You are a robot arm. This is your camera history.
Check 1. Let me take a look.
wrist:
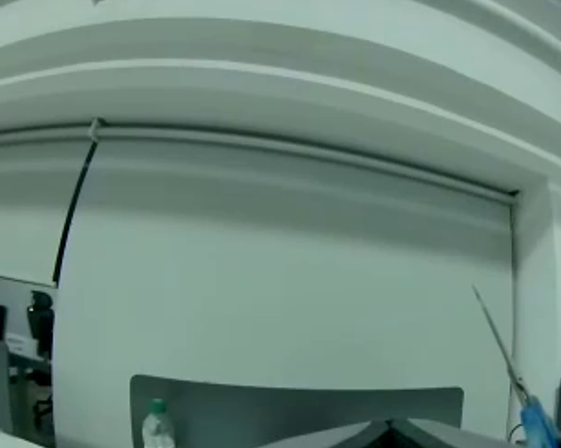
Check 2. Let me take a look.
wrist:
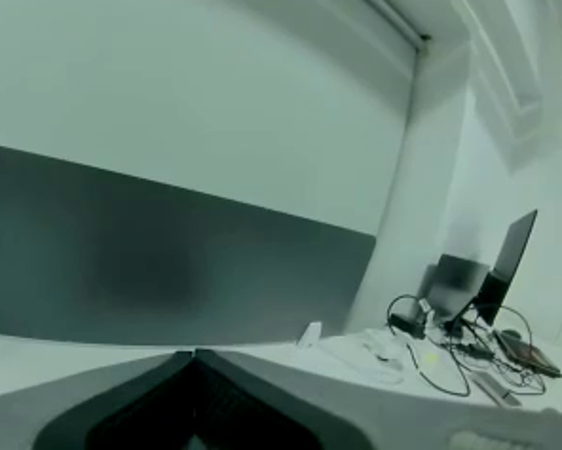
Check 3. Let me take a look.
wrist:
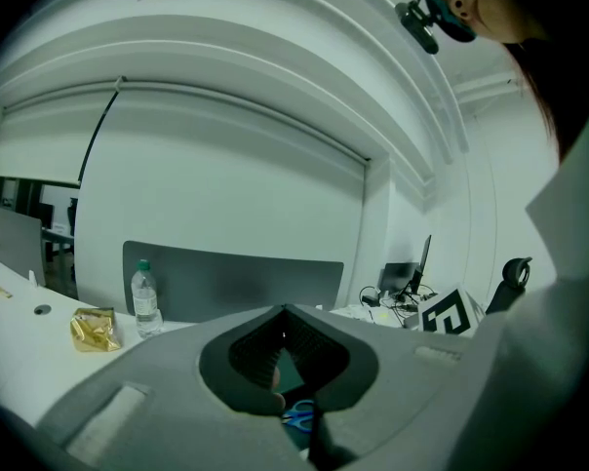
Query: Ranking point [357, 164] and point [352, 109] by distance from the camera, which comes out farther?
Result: Point [357, 164]
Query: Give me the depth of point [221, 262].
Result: 0.411 metres
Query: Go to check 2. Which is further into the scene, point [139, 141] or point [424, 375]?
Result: Point [424, 375]
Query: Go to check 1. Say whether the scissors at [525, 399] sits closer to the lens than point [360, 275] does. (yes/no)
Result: Yes
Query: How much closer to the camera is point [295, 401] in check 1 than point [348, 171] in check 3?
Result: 0.488 metres
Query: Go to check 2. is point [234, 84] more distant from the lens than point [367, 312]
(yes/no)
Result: No
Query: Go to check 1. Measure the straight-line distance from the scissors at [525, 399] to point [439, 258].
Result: 0.937 metres
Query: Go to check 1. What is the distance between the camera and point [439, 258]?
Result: 0.913 metres
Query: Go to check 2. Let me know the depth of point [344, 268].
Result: 0.604 metres
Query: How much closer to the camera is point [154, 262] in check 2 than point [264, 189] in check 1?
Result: 0.689 metres
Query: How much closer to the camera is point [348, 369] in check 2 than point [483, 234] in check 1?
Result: 0.377 metres
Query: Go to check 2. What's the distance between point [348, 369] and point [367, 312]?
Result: 0.590 metres
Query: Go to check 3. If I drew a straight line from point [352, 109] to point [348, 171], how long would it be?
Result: 0.440 metres
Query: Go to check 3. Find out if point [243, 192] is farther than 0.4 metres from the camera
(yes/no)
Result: Yes
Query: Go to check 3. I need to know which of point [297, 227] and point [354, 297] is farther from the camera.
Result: Point [354, 297]
